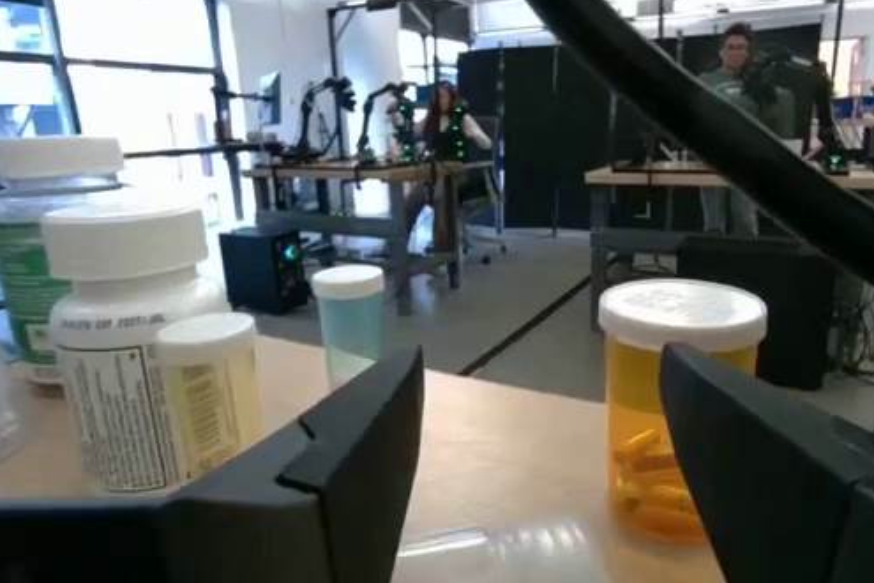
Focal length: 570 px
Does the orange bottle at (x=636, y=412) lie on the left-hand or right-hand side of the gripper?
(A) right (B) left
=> (A) right
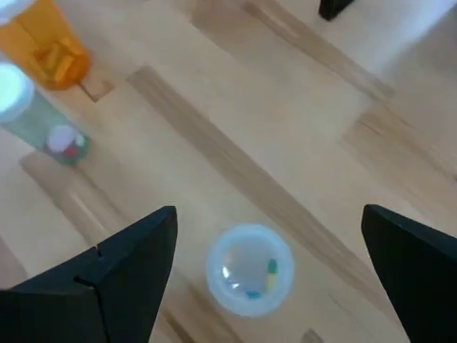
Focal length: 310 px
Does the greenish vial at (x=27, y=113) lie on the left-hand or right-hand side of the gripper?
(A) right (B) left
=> (B) left
